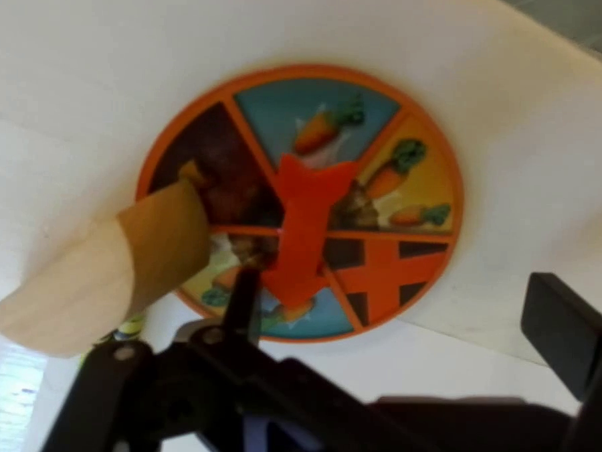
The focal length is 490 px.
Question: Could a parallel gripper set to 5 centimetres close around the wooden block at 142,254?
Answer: Yes.

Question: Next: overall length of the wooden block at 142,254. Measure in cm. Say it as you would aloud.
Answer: Six centimetres.

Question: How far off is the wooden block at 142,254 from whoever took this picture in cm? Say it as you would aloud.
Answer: Thirteen centimetres.

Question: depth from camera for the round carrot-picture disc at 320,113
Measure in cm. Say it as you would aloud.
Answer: Thirteen centimetres.

